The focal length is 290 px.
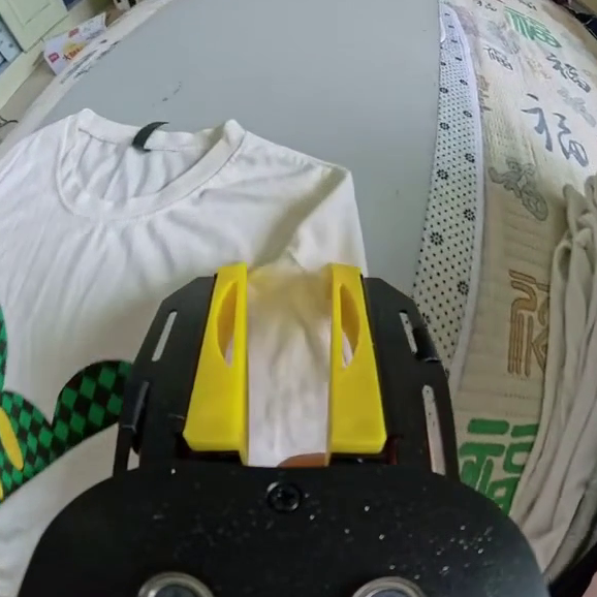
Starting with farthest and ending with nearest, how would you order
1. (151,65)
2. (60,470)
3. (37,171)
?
(151,65) > (37,171) > (60,470)

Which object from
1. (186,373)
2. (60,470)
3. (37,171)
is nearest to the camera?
(186,373)

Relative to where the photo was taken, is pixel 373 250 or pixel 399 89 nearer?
pixel 373 250

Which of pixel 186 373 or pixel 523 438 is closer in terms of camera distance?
pixel 186 373

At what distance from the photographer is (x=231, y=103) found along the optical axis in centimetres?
22.6

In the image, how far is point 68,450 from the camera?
15.4 cm

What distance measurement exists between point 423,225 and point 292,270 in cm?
10.8

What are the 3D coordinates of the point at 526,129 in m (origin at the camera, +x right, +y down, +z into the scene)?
(0.270, -0.187, 0.240)

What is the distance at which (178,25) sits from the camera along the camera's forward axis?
0.276m

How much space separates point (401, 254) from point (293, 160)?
0.105m

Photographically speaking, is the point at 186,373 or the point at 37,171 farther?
the point at 37,171

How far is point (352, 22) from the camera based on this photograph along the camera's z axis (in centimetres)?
27.3

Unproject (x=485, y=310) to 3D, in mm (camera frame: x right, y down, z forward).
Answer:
(141, 12, 194)

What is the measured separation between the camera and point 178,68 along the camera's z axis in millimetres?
244

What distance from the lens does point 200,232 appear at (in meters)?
0.190

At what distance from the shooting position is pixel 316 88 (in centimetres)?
23.3

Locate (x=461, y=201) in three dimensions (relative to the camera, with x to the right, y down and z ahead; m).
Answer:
(0.136, -0.077, 0.210)

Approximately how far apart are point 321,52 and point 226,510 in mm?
375

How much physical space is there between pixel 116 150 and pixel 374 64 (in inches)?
11.16

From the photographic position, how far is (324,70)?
24.1cm

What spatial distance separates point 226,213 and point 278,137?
0.083m

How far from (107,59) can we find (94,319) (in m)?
0.381

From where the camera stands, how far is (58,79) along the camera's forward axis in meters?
0.291
